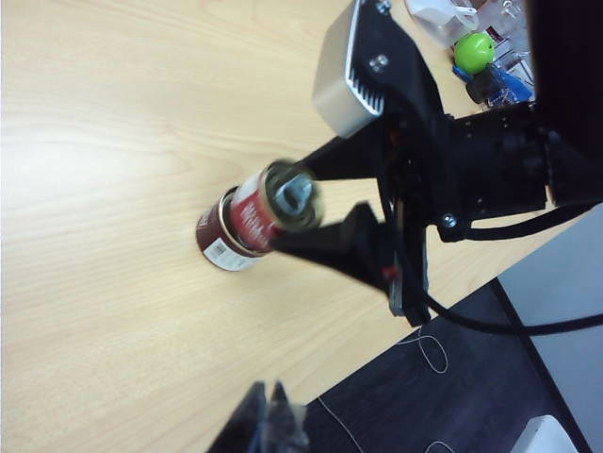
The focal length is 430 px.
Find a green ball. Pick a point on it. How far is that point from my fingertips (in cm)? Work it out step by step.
Where the fingertips would meet: at (267, 399), depth ≈ 9.5 cm
Green ball: at (473, 53), depth ≈ 91.5 cm
Forward = object depth - fingertip depth = 91.5 - 9.5 = 82.0 cm
Right of the fingertips ≈ 35.8 cm
Down from the fingertips ≈ -40.8 cm
Total distance = √(forward² + right² + down²) = √(82.0² + 35.8² + (-40.8)²) = 98.3 cm
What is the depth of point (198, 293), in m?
0.30
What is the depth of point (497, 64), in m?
1.03
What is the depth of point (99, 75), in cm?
31.9
